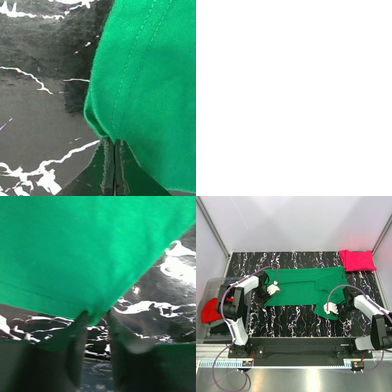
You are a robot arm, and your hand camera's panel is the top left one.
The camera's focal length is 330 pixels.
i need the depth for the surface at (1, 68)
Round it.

15 centimeters

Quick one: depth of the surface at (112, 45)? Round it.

14 centimeters

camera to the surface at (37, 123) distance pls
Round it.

16 centimeters

